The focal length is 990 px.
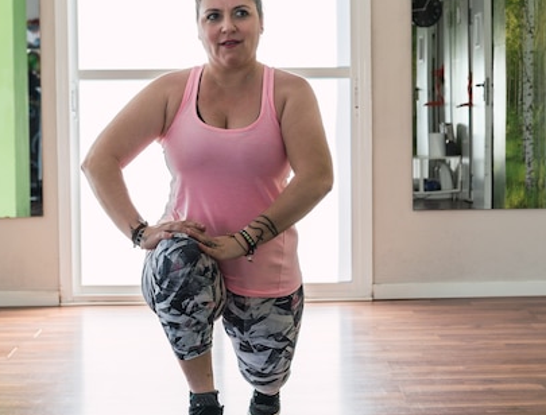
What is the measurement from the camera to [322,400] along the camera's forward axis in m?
2.92

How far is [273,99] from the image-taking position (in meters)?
2.40

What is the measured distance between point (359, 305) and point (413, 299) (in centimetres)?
26

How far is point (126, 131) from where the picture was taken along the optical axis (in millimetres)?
2378

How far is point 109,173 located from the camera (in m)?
2.37

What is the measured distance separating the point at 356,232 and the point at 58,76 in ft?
4.94

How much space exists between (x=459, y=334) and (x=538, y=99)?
1.25m

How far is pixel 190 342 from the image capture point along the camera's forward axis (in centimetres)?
227

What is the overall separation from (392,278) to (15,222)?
1.72 metres

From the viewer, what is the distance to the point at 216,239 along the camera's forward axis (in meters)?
2.29

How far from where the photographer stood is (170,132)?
7.90 feet

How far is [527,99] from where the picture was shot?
173 inches

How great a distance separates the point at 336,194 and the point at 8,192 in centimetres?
147

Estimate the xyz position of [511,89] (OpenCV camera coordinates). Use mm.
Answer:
(1058, -523, 4383)

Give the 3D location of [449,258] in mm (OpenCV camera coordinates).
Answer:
(802, 229, 4525)

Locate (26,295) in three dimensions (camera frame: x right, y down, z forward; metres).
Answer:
(-1.10, 0.39, 4.47)

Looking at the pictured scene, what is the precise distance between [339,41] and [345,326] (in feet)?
4.37

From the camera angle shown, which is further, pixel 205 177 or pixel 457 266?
pixel 457 266

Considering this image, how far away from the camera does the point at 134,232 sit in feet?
7.65

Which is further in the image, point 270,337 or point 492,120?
point 492,120

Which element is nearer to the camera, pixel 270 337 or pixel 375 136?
pixel 270 337
